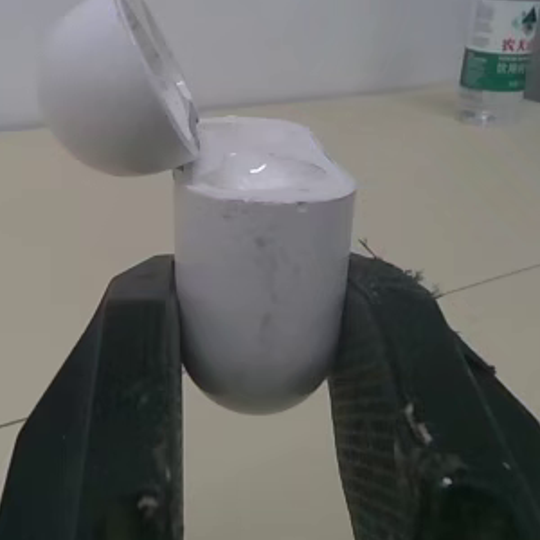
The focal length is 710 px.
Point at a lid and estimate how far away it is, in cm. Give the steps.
Position in the image: (116, 101)
Edges: (70, 13), (151, 171)
Size in the image = sqrt((151 - 70)**2 + (171 - 13)**2) = 178 px
Physical size ~ 2.0 cm
Depth = focal length * physical size / size in the image = 710 * 2.0 / 178 = 8.0 cm
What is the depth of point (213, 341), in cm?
8.1
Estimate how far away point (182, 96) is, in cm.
8.4
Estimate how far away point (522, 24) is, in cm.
65.1
